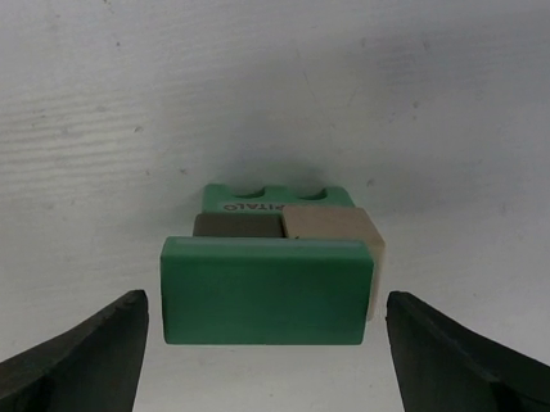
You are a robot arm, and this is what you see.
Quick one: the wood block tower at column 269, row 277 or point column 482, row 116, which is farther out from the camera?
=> Point column 482, row 116
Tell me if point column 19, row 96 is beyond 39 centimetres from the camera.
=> No
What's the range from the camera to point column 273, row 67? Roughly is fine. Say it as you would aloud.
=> Nineteen centimetres
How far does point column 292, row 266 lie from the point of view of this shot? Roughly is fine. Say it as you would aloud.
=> Fourteen centimetres
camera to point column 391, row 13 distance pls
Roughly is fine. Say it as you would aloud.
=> Nineteen centimetres
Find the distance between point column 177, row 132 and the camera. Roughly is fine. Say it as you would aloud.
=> Twenty centimetres
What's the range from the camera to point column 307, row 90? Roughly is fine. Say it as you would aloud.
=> Nineteen centimetres
